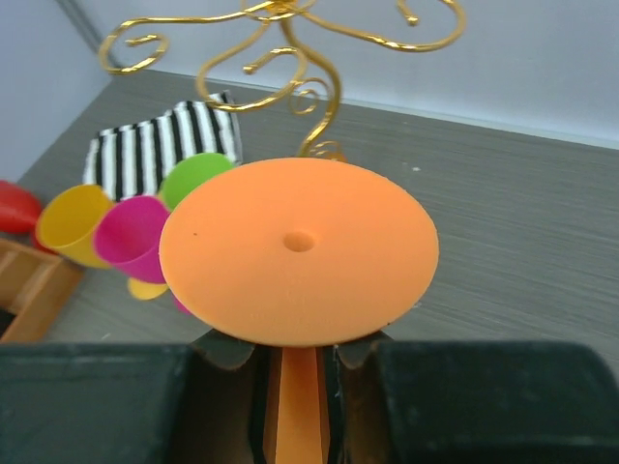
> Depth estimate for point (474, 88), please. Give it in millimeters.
559 mm
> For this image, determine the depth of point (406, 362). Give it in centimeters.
3.3 cm
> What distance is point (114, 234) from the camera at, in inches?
16.3 in
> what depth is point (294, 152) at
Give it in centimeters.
62.2 cm
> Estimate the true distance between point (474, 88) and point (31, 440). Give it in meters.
0.641 m
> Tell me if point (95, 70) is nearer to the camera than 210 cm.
yes
